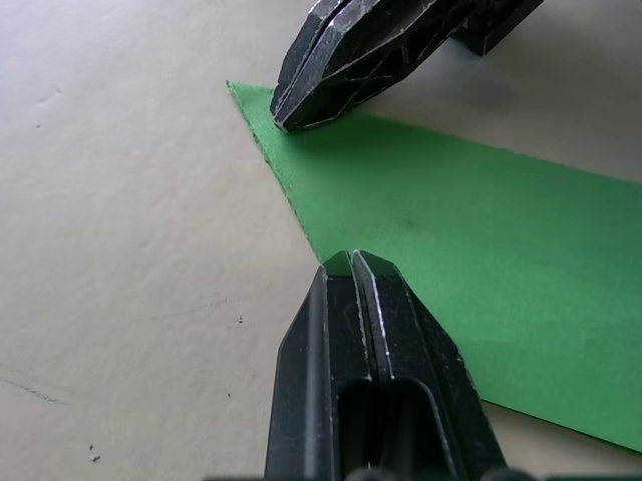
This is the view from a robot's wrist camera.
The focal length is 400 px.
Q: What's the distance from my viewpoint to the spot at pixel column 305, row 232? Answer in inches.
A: 4.3 inches
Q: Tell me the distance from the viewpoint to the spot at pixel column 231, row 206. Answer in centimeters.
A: 11.3 centimeters
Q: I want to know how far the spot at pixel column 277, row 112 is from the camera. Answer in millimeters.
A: 120 millimeters
